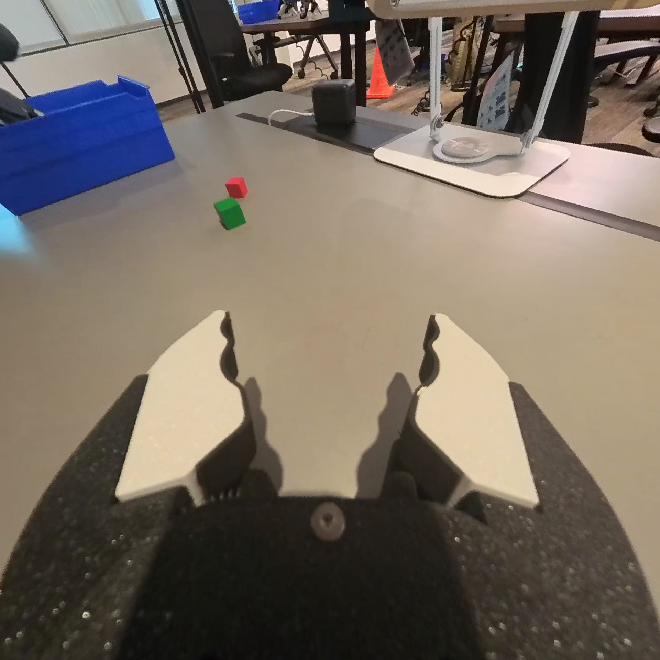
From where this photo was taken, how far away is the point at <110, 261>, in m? about 0.331 m
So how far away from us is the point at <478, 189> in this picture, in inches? about 13.1 in
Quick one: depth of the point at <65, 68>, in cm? about 333.4 cm
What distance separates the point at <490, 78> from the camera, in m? about 1.338 m
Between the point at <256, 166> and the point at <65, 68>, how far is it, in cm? about 509.5 cm
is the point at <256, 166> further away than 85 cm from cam no
